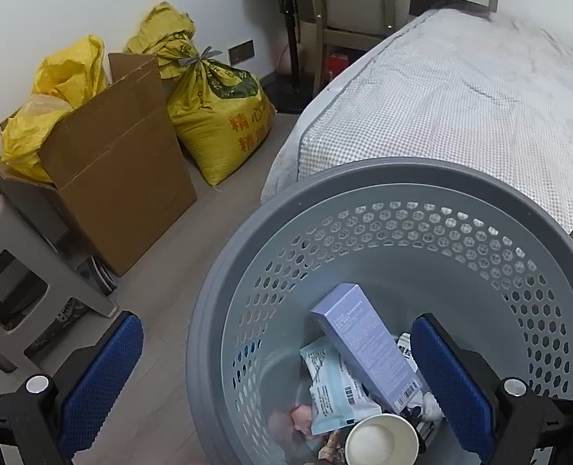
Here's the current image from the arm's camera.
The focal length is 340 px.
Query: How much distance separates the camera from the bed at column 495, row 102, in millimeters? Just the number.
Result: 526
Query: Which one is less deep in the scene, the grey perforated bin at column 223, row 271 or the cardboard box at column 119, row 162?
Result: grey perforated bin
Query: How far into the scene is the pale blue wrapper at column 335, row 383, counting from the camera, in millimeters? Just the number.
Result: 315
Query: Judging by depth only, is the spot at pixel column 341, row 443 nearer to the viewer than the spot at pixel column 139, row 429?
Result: Yes.
